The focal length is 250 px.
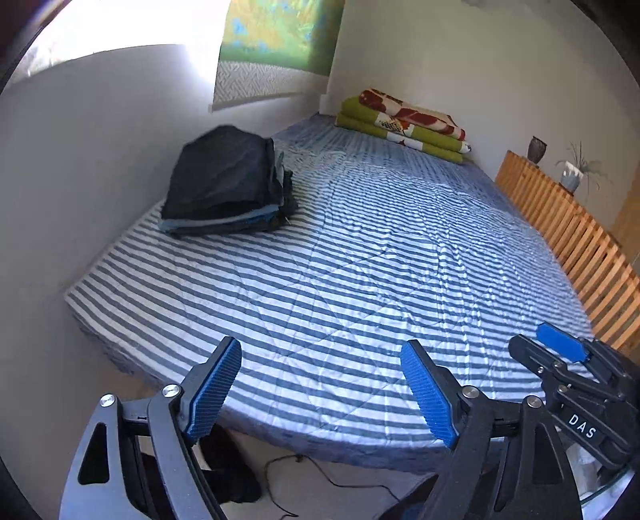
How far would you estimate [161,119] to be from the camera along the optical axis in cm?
43.7

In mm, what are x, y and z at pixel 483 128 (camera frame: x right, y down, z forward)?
(1498, -1316, 1607)

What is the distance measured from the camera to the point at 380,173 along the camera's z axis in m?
0.960

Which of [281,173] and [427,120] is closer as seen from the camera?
[281,173]

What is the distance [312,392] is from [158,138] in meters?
0.671

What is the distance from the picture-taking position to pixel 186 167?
47.6cm

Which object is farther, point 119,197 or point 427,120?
point 427,120

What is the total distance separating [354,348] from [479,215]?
34.33 inches

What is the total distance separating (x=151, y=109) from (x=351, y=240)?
0.604m

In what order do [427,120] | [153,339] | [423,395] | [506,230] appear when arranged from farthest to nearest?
[427,120], [506,230], [153,339], [423,395]

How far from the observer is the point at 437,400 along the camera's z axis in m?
0.111

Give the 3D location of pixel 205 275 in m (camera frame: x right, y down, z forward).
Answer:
(-0.217, 0.009, 0.424)

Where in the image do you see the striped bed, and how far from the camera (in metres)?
(360, 256), 0.533 metres

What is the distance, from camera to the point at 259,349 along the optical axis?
1.113 feet

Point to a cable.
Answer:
(360,487)

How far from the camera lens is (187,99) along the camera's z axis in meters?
0.483

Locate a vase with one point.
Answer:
(536,149)

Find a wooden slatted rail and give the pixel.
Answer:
[568, 228]

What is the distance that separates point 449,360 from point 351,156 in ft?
3.345

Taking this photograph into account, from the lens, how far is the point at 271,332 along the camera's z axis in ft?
1.195

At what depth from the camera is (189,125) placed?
1.810 feet
